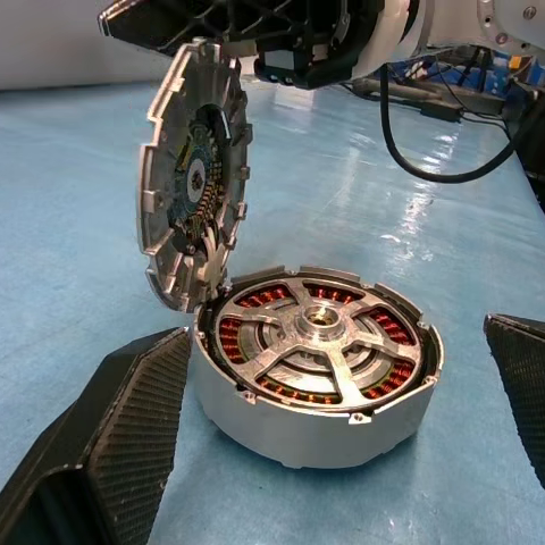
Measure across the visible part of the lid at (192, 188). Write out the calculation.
Actual size ≈ 8.9 cm
Edge pixels: (181, 310), (206, 42)
Size in the image = √((206 − 181)² + (310 − 42)²) = 269 px
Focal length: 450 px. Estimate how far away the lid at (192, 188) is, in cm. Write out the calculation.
Distance from the camera = focal length × actual size / size in the image = 450 × 8.9 / 269 = 14.9 cm
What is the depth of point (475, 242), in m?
0.372
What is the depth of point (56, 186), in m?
0.330
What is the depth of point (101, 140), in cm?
43.5
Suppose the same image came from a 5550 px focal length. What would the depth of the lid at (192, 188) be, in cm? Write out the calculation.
Distance from the camera = focal length × actual size / size in the image = 5550 × 8.9 / 269 = 183.6 cm
